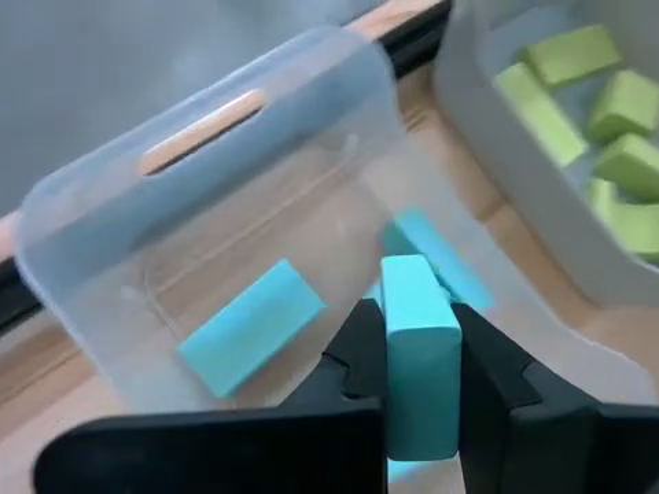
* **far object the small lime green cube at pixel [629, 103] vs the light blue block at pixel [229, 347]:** The small lime green cube.
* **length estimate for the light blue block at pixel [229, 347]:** 6 cm.
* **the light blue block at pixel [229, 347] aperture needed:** 3 cm.
